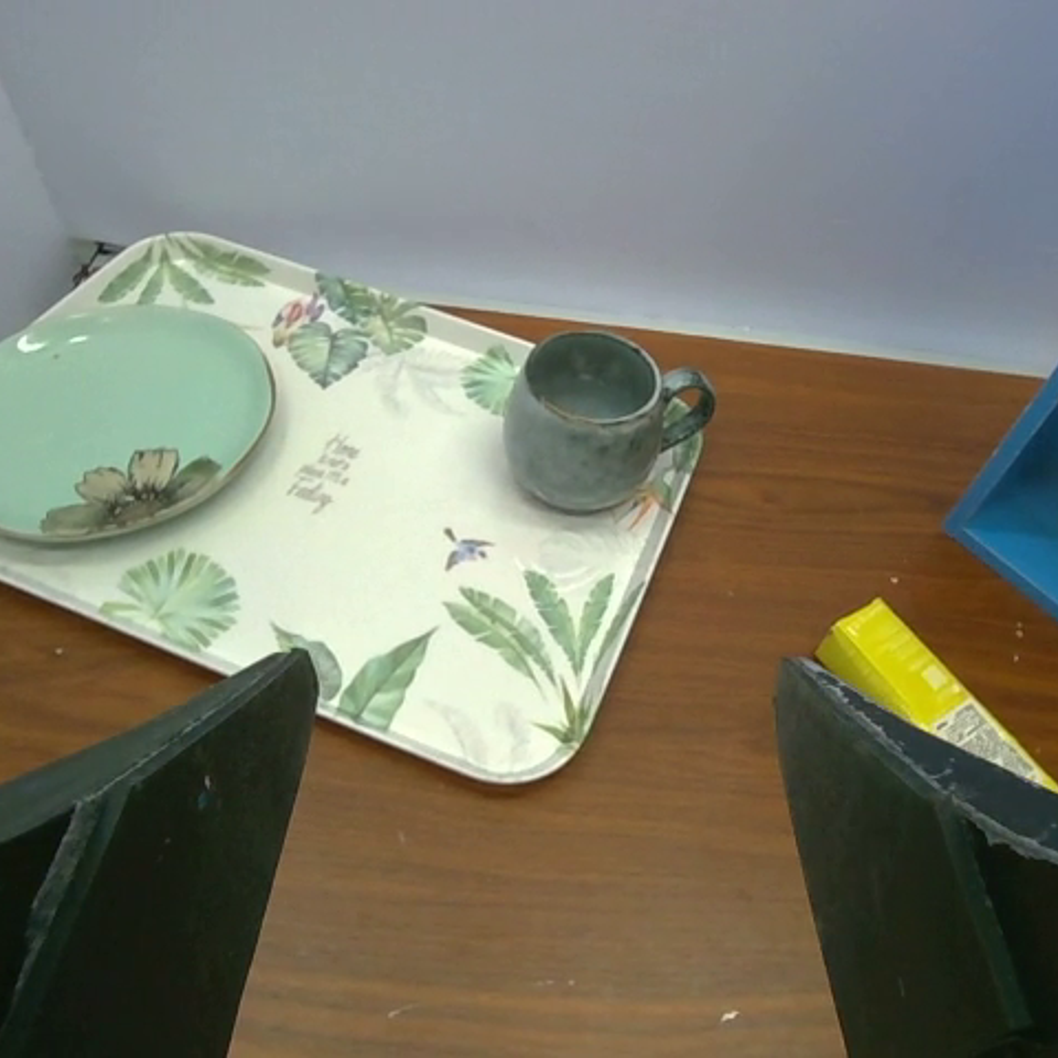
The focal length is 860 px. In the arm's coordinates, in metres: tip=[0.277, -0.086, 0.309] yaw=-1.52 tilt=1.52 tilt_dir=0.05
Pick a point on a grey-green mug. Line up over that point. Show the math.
Grey-green mug: pixel (587, 430)
Where the gripper would land: (493, 1007)
Offset right in the picture ≈ 0.031 m
Offset up in the picture ≈ 0.268 m
Picture right, in the arm's axes = (cos(yaw), sin(yaw)) = (cos(-1.52), sin(-1.52)) = (0.051, -0.999)
Picture up, in the arm's axes = (-sin(yaw), cos(yaw)) = (0.999, 0.051)
Move = offset right × picture right + offset up × picture up = 0.031 × (0.051, -0.999) + 0.268 × (0.999, 0.051) = (0.269, -0.017) m
New position = tip + move = (0.277, -0.086) + (0.269, -0.017) = (0.546, -0.103) m
Distance to move = √(0.269² + (-0.017)²) = 0.270 m
Lined up to begin with (within 0.02 m)? 0.270 ≥ 0.02, so no
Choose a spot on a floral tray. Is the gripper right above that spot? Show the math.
Floral tray: pixel (459, 611)
Where the gripper would land: (493, 1007)
Offset right in the picture ≈ -0.033 m
Offset up in the picture ≈ 0.200 m
Picture right, in the arm's axes = (cos(yaw), sin(yaw)) = (cos(-1.52), sin(-1.52)) = (0.051, -0.999)
Picture up, in the arm's axes = (-sin(yaw), cos(yaw)) = (0.999, 0.051)
Move = offset right × picture right + offset up × picture up = -0.033 × (0.051, -0.999) + 0.200 × (0.999, 0.051) = (0.198, 0.043) m
New position = tip + move = (0.277, -0.086) + (0.198, 0.043) = (0.475, -0.043) m
Distance to move = √(0.198² + 0.043²) = 0.203 m
Lined up (within 0.02 m)? 0.203 ≥ 0.02, so no
